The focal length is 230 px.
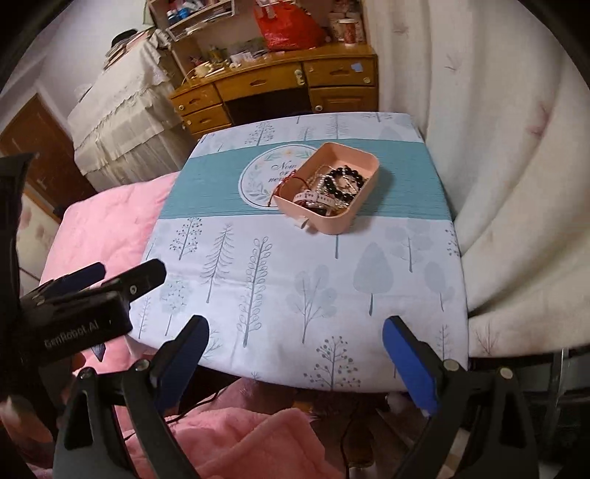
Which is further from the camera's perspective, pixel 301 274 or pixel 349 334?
pixel 301 274

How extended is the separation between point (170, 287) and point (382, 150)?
0.54 metres

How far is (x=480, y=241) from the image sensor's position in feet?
0.78

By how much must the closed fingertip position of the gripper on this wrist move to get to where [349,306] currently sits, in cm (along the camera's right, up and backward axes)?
(7.5, -4.0, -18.7)

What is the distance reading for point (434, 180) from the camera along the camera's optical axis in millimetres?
380

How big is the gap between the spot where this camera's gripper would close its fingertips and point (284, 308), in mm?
213

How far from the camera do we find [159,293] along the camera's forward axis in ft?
1.32

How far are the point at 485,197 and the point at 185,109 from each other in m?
1.50

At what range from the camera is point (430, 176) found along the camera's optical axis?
386 millimetres

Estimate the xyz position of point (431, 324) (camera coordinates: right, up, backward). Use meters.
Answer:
(0.196, -0.102, -0.274)

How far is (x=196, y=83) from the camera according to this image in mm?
933

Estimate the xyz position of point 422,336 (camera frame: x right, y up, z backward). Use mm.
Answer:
(180, -117, -270)

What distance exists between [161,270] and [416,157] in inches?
20.06

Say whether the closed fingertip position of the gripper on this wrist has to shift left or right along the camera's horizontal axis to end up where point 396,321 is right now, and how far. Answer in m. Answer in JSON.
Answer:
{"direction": "right", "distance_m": 0.050}

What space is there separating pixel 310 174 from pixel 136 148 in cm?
157.5

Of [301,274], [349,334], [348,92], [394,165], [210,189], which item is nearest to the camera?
[349,334]

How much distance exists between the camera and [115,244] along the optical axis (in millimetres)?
716

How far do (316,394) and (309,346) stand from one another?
0.63 meters

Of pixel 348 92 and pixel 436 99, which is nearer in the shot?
pixel 436 99

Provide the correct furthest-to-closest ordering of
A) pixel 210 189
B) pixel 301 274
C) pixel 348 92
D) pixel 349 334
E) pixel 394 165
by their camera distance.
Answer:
pixel 348 92, pixel 210 189, pixel 394 165, pixel 301 274, pixel 349 334

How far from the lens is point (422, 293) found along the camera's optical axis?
0.975 feet

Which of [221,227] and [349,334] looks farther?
[221,227]

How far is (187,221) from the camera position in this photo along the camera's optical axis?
47.2 centimetres

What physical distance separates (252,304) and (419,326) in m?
0.26

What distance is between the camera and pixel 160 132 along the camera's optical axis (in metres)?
1.12

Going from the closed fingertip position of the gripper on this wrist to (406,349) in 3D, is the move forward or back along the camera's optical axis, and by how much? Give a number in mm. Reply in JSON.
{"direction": "back", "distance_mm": 43}

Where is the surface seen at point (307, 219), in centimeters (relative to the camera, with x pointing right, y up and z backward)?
(1.9, 5.6, -36.6)
